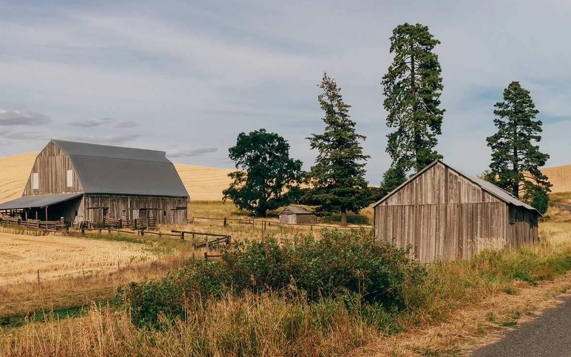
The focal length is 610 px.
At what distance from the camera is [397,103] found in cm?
5040

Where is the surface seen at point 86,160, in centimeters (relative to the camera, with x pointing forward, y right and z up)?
(5411, -1815, 157)

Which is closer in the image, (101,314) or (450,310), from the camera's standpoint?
(101,314)

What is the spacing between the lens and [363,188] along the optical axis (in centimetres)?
6273

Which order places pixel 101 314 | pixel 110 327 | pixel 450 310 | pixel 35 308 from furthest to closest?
pixel 35 308 > pixel 450 310 > pixel 101 314 > pixel 110 327

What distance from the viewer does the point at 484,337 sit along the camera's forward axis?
41.3ft

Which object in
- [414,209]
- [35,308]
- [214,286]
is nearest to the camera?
[214,286]

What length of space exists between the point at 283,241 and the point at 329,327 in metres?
3.20

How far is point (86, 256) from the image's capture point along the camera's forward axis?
33.0 m

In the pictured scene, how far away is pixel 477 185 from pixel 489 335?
18.5 m

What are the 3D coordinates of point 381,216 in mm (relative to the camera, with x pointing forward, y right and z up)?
(33421, 4991, -2106)

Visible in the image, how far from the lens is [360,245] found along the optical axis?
13530mm

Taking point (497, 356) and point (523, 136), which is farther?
point (523, 136)

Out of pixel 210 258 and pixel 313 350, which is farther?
pixel 210 258

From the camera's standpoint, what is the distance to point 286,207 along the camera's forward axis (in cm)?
6571

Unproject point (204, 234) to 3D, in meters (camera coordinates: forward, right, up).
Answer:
(43.60, -5.93, -4.08)

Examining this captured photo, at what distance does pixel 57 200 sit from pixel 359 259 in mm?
42575

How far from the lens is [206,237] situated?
4412 centimetres

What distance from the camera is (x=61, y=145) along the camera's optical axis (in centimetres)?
5448

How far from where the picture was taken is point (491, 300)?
55.5 feet

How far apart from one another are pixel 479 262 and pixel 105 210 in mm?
38132

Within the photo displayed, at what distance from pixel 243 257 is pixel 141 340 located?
4.16 meters

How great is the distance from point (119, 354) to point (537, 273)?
18.1 meters
